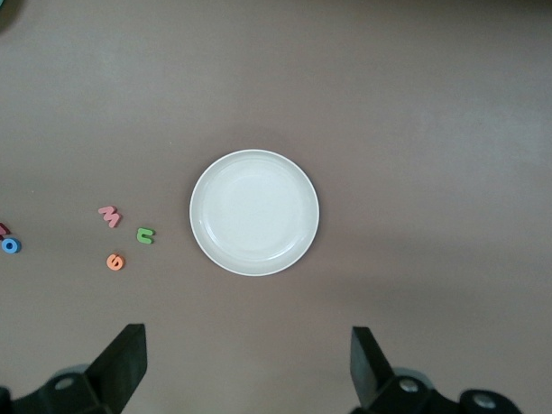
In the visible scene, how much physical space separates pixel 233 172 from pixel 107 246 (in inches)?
9.62

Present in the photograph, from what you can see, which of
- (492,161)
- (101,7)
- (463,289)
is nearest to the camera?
(101,7)

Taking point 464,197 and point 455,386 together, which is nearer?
point 464,197

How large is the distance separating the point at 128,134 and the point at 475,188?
0.554 metres

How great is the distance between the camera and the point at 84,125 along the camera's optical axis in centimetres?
53.8

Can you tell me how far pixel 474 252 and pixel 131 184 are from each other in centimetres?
56.9

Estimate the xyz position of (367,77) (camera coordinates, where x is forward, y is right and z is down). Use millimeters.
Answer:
(525, 138, -196)

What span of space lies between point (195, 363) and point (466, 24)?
698 mm

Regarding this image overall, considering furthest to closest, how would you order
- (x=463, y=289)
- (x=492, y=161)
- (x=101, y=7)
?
1. (x=463, y=289)
2. (x=492, y=161)
3. (x=101, y=7)

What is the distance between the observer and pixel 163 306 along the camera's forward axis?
0.591 m

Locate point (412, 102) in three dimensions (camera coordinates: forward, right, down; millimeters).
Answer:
(531, 208, -160)

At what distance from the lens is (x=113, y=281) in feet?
1.914

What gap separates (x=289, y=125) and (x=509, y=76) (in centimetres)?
33.9

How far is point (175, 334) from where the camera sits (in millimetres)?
600

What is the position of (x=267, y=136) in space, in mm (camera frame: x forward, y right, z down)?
(540, -13, -109)

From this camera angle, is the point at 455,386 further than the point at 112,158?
Yes

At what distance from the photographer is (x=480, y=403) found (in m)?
0.095

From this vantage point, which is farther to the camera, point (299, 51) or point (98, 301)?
point (98, 301)

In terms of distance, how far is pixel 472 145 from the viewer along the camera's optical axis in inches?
21.34

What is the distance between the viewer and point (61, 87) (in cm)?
52.9

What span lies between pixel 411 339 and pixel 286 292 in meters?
0.233

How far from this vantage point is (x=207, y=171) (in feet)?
1.719

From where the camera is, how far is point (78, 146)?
1.783 ft
